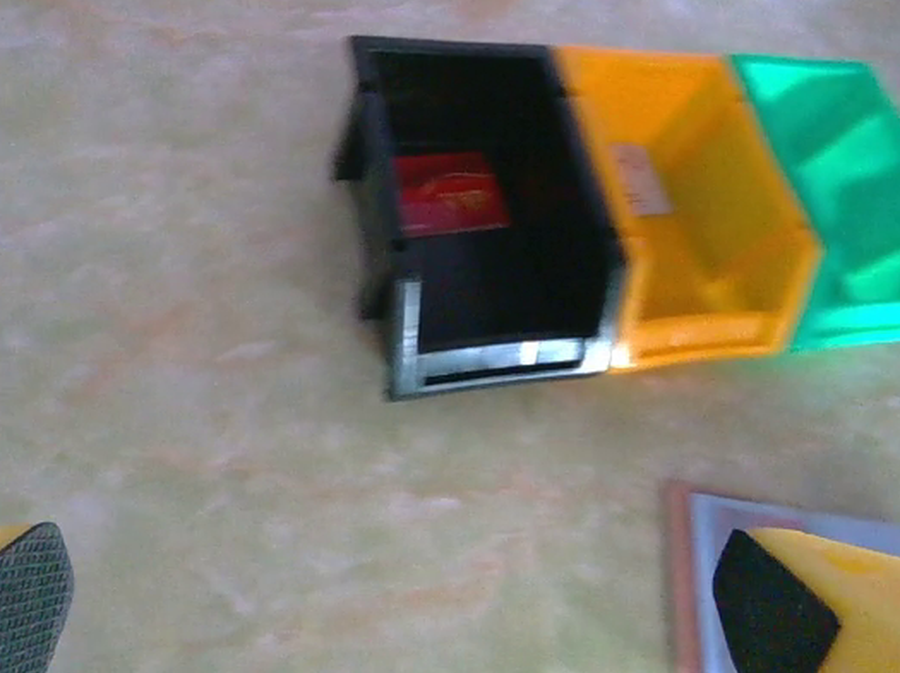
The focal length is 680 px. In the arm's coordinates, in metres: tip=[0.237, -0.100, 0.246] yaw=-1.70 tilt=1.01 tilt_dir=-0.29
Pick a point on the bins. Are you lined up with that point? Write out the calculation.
Bins: pixel (506, 276)
Spot straight below the gripper: (260, 609)
Error right in the image: about 0.124 m
Error up in the image: about 0.182 m
Image right, in the arm's axes = (cos(yaw), sin(yaw)) = (cos(-1.70), sin(-1.70)) = (-0.129, -0.992)
Image up, in the arm's axes = (-sin(yaw), cos(yaw)) = (0.992, -0.129)
Move = error right * image right + error up * image up = 0.124 * (-0.129, -0.992) + 0.182 * (0.992, -0.129) = (0.165, -0.146) m
New position = tip + move = (0.237, -0.100) + (0.165, -0.146) = (0.402, -0.246) m
Distance to move = sqrt(0.165^2 + (-0.146)^2) = 0.220 m
Lined up (within 0.02 m)? 0.220 >= 0.02, so no
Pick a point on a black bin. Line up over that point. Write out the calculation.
Black bin: pixel (489, 226)
Spot straight below the gripper: (260, 609)
Error right in the image: about 0.113 m
Error up in the image: about 0.214 m
Image right, in the arm's axes = (cos(yaw), sin(yaw)) = (cos(-1.70), sin(-1.70)) = (-0.129, -0.992)
Image up, in the arm's axes = (-sin(yaw), cos(yaw)) = (0.992, -0.129)
Move = error right * image right + error up * image up = 0.113 * (-0.129, -0.992) + 0.214 * (0.992, -0.129) = (0.198, -0.140) m
New position = tip + move = (0.237, -0.100) + (0.198, -0.140) = (0.435, -0.240) m
Distance to move = sqrt(0.198^2 + (-0.140)^2) = 0.242 m
Lined up before moving (within 0.02 m)? 0.242 >= 0.02, so no
